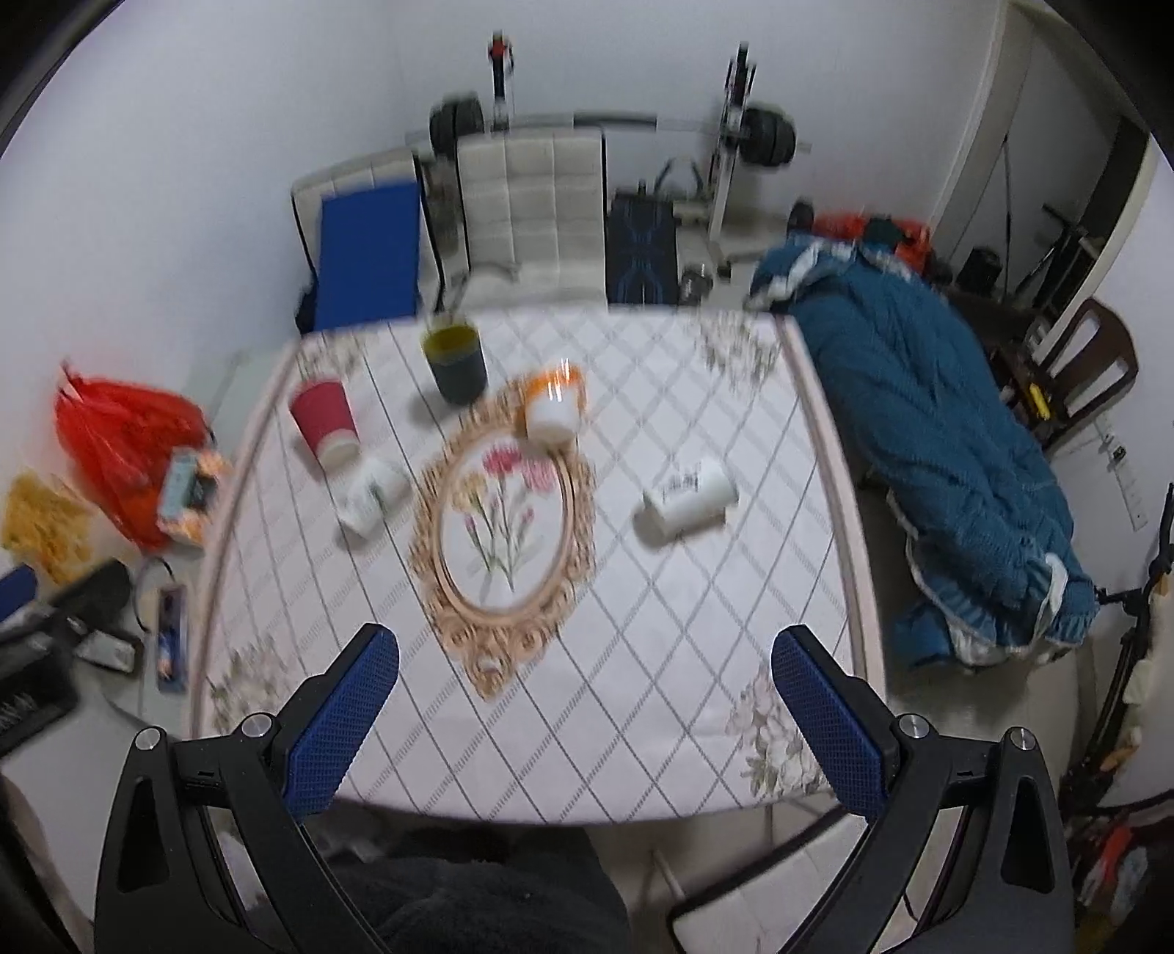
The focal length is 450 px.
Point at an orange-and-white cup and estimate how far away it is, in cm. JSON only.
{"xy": [556, 395], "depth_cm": 52.5}
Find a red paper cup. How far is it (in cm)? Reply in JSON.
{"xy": [320, 409], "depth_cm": 51.9}
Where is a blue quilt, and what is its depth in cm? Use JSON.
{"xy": [939, 448], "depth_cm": 95.0}
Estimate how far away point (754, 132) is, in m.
1.334
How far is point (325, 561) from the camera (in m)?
0.503
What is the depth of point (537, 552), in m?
0.510
